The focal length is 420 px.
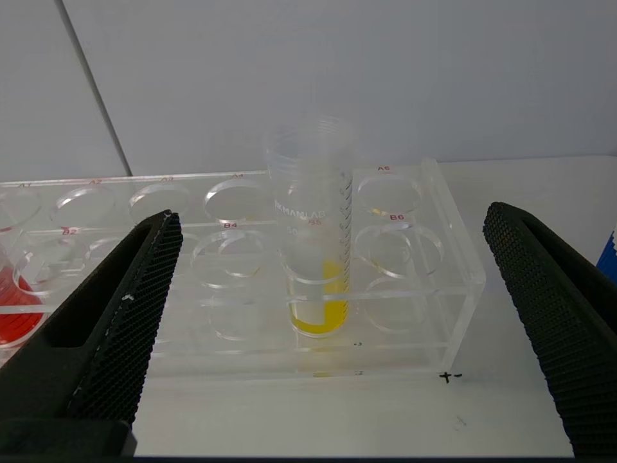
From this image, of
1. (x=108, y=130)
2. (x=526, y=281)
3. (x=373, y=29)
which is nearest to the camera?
(x=526, y=281)

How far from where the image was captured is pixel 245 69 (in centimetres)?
27.8

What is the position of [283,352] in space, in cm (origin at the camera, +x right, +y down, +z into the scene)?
(-1.3, 6.3, 21.5)

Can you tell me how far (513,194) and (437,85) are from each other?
96 millimetres

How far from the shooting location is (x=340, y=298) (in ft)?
0.536

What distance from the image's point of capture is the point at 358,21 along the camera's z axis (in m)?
0.261

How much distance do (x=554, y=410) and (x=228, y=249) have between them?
0.169 m

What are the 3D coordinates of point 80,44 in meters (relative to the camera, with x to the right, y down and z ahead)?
(-0.144, -0.118, 0.262)

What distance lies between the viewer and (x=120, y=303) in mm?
87

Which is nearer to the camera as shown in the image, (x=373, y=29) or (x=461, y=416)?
(x=461, y=416)

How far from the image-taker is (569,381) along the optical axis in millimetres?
86

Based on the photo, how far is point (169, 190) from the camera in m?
0.210

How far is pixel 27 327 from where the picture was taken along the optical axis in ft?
0.623

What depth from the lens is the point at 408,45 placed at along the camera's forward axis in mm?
273

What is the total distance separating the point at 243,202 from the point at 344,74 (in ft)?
0.438

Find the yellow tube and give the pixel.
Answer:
[315, 256]

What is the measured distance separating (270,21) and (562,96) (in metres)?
0.211

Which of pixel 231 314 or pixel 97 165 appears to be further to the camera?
pixel 97 165
